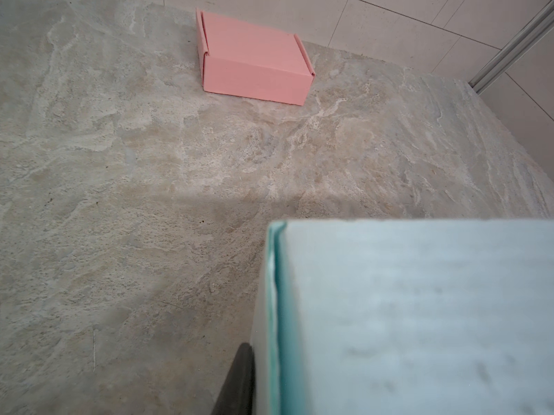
nearer the camera? point (35, 216) or point (80, 24) Answer: point (35, 216)
From point (35, 216), how far is point (80, 24)? Answer: about 27.4 centimetres
What's the z-distance of point (176, 310) from the camera? Answer: about 17.2 centimetres
the camera and point (136, 42) less than 20 centimetres apart? Answer: no
Compared with point (206, 55), is point (202, 197) closer to the camera? Answer: yes
Report the depth value at point (415, 133). Answer: about 44.4 centimetres
